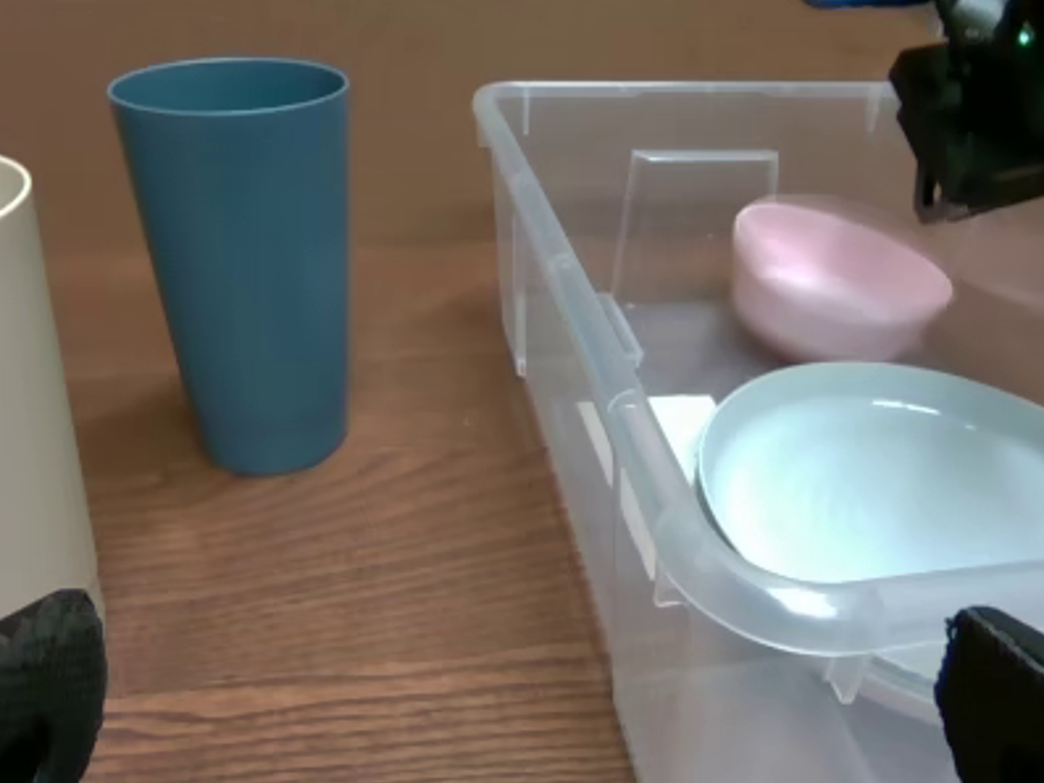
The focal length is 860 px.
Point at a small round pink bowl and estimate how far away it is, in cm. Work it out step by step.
Pixel: (840, 282)
Endpoints: (729, 278), (950, 278)
Apparent span = 950 - 729 = 221 px
True span ≈ 11.4 cm
Distance from the camera = focal length · true span / apparent span = 860 · 11.4 / 221 = 44.4 cm
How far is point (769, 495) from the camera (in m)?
0.35
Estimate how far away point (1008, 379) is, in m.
0.44
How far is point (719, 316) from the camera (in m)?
0.52
